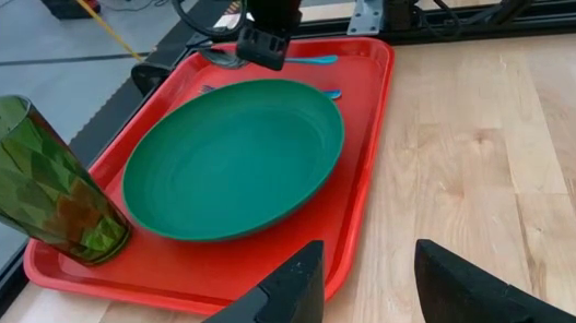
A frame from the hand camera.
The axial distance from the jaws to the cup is 179 mm.
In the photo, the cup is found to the left of the gripper.
